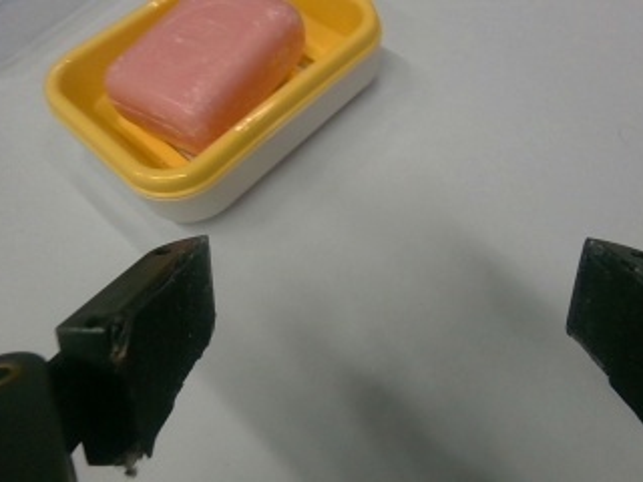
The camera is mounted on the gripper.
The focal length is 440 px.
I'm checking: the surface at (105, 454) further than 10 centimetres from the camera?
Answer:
no
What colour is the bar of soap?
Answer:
The bar of soap is pink.
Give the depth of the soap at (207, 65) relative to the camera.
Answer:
17.2 centimetres
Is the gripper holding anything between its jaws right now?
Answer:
No, there is nothing between the gripper's jaws.
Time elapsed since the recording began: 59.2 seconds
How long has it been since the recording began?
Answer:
It has been 59.2 seconds since the recording began.
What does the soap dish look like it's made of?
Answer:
Glossy, hard plastic
